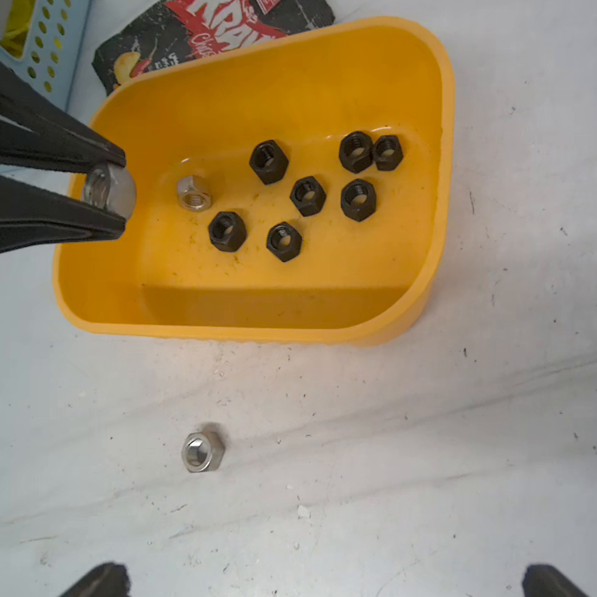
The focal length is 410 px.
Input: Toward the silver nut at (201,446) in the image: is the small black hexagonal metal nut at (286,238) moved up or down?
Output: Down
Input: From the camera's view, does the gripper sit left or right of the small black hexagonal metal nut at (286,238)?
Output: Right
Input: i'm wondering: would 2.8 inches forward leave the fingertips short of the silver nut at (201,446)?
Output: Yes
